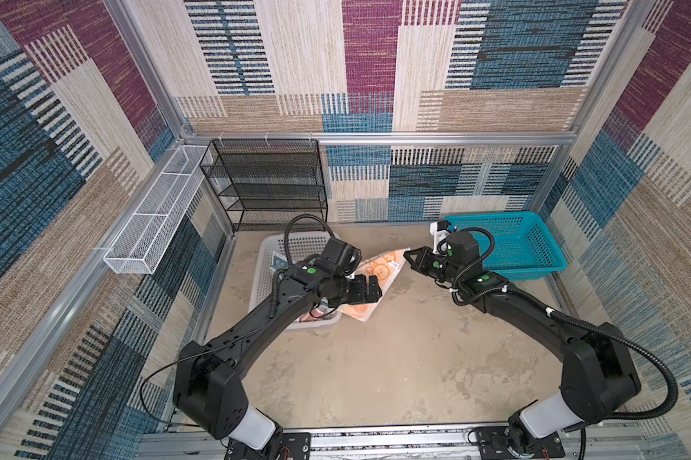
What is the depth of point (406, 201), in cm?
119.4
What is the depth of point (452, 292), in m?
0.664
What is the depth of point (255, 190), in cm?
113.2
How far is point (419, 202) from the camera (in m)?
1.202
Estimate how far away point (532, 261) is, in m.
1.095
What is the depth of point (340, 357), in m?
0.893
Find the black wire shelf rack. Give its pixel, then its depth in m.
(279, 187), 1.130 m
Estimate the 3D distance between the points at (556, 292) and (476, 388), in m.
0.494
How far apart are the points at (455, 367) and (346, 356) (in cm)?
30.9
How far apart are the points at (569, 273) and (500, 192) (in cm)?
36.8
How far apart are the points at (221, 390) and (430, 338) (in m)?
0.646
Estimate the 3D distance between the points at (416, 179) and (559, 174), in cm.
48.2
